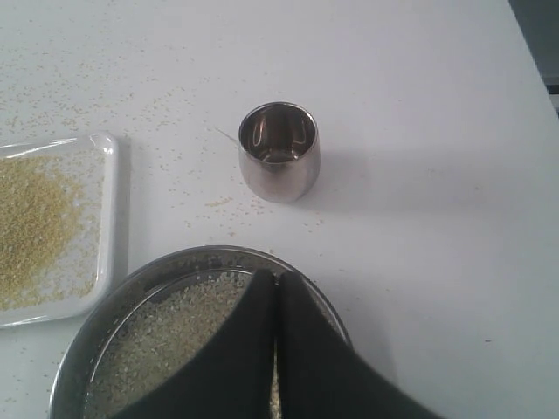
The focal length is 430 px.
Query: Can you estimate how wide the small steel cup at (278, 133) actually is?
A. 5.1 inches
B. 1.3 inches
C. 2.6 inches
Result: C.
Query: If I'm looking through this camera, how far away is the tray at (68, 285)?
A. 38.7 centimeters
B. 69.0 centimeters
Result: A.
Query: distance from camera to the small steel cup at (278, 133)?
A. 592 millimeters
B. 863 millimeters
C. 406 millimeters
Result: C.
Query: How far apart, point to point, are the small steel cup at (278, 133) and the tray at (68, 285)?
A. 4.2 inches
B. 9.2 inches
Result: B.
